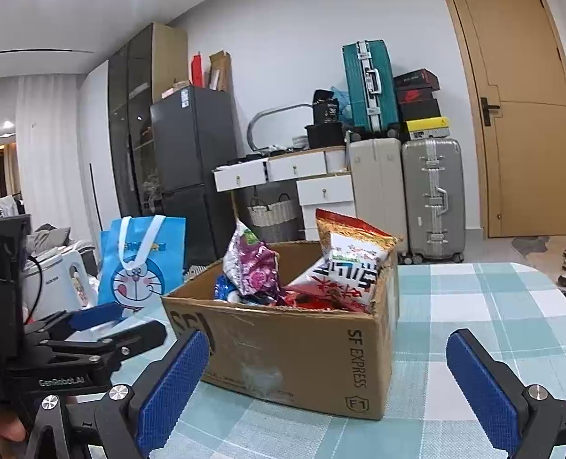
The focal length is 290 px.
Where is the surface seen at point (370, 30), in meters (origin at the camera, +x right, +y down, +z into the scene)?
(0.618, -1.614, 1.831)

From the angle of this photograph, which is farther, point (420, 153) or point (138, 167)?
point (138, 167)

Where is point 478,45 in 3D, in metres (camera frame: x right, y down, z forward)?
(1.416, -1.489, 1.508)

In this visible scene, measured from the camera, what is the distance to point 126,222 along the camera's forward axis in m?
0.649

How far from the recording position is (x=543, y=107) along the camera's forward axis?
1.394 metres

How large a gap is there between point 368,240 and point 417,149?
4.937ft

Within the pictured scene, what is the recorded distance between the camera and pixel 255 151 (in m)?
2.354

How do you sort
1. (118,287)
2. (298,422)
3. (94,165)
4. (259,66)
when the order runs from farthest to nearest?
(94,165) > (259,66) > (118,287) > (298,422)

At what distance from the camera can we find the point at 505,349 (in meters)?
0.207

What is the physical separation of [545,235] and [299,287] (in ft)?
8.166

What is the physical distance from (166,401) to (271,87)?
2.567m

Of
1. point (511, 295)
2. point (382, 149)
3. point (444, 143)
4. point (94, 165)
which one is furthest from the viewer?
point (94, 165)

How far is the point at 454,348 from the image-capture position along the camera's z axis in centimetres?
8.6

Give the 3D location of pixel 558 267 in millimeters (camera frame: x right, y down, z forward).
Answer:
(1573, 190, 1084)

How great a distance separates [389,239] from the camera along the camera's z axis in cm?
24.0

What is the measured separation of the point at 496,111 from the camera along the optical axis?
5.241ft

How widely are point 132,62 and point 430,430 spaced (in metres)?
3.268

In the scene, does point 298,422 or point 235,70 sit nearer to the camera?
point 298,422

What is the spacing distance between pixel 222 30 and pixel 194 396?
3.054 metres

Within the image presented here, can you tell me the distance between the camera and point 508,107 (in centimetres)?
154.2

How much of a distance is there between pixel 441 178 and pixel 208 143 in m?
1.729

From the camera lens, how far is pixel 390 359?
0.214 meters
